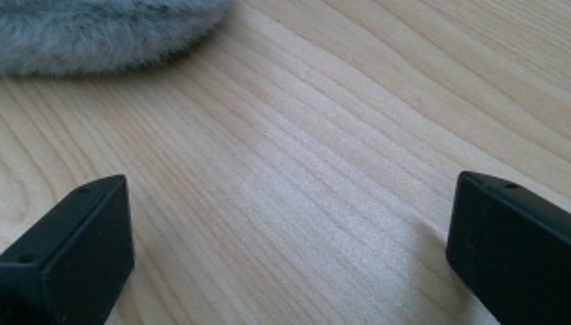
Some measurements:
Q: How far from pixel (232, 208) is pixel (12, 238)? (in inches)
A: 2.2 in
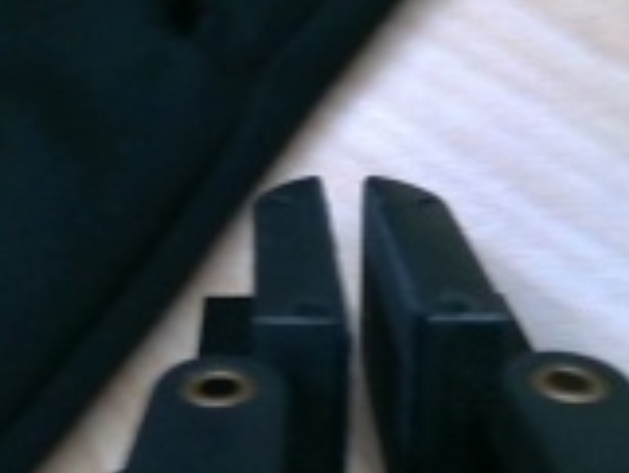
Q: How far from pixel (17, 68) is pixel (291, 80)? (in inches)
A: 1.5 in
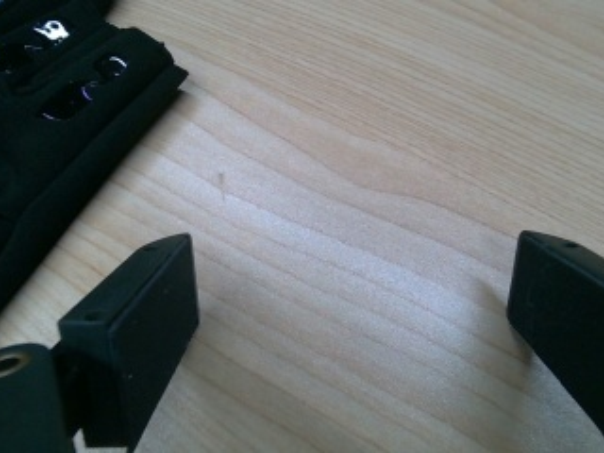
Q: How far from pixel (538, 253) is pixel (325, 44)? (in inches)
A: 4.4 in
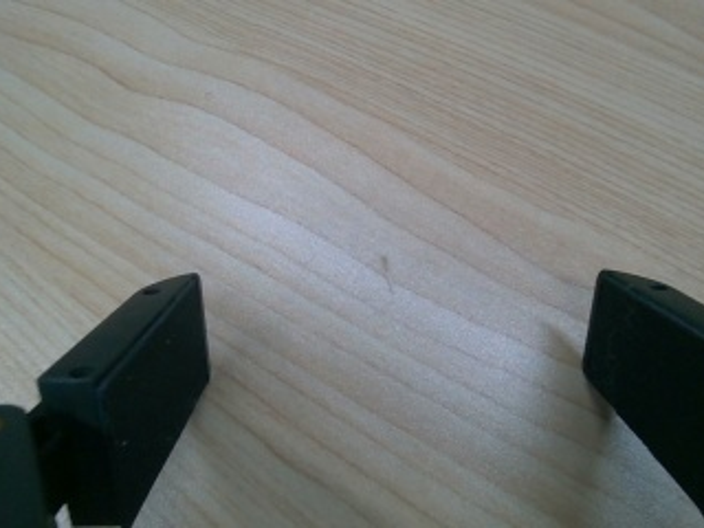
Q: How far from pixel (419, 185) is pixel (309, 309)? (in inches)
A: 1.7 in
